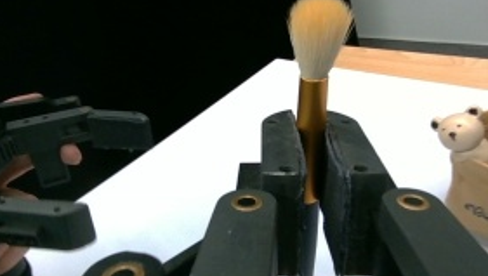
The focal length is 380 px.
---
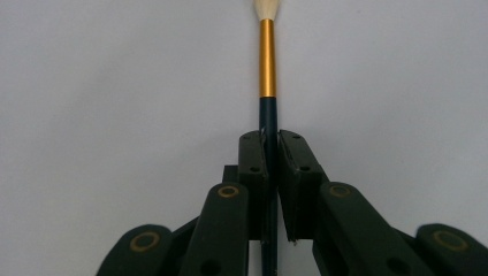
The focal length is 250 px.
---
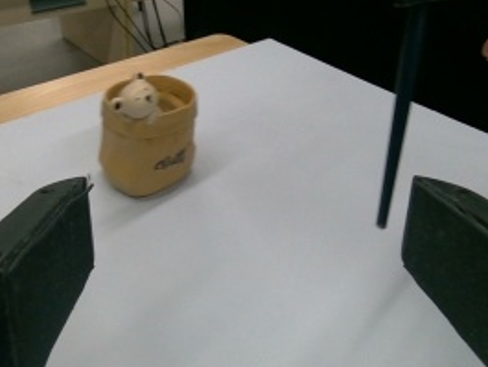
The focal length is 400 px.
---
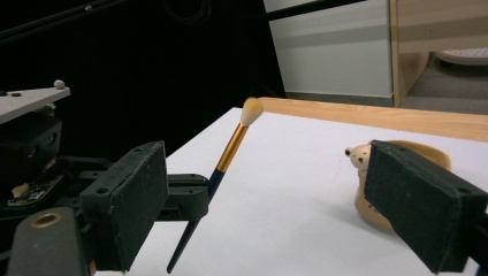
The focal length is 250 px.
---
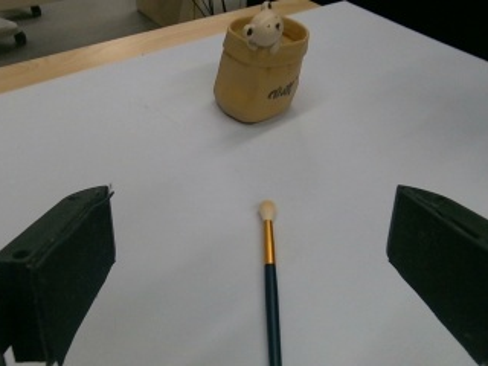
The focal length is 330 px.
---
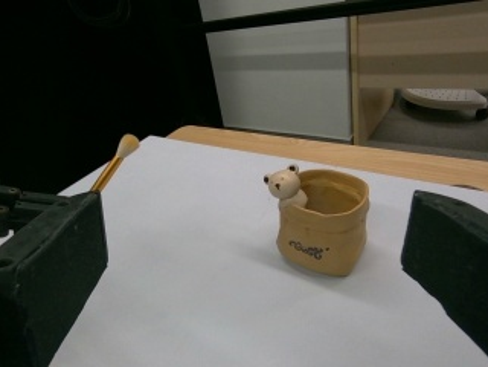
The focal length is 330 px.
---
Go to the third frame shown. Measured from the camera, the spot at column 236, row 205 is 0.344 m away.
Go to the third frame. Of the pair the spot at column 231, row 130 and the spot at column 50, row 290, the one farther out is the spot at column 231, row 130.
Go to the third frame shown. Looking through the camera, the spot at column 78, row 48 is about 1.908 m away.
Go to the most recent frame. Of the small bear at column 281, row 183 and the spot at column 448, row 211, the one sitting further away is the small bear at column 281, row 183.
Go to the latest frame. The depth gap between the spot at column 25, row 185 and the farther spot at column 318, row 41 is 0.253 m.
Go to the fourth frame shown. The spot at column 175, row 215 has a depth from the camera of 0.166 m.
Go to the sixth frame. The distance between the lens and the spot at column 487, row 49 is 1.177 m.
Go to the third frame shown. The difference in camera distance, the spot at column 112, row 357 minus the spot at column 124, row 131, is -0.062 m.
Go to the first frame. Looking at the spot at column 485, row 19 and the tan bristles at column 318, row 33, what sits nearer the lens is the tan bristles at column 318, row 33.
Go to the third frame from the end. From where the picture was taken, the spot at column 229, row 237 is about 0.334 m away.
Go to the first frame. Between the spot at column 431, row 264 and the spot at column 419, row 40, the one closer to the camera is the spot at column 431, row 264.
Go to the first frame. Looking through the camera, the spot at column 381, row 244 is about 0.075 m away.
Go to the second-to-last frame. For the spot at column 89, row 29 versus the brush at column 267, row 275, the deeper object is the spot at column 89, row 29.
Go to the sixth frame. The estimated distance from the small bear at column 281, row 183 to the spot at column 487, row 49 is 1.282 m.
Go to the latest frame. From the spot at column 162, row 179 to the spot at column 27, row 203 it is 0.307 m.
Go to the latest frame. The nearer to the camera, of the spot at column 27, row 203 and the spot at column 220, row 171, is the spot at column 27, row 203.
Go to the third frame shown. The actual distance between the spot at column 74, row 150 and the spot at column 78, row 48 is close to 1.794 m.
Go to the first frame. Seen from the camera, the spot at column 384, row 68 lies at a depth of 0.544 m.
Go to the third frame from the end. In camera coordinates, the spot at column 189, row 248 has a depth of 0.340 m.
